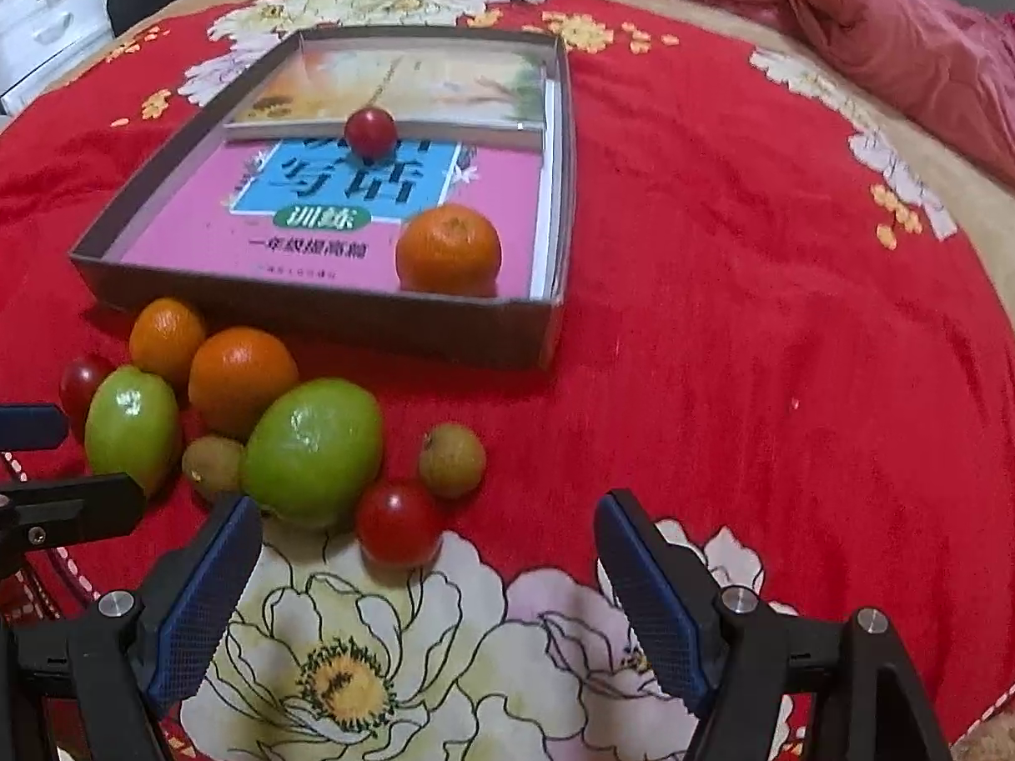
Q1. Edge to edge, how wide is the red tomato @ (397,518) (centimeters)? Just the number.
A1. 2.7

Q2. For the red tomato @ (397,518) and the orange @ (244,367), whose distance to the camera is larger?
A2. orange

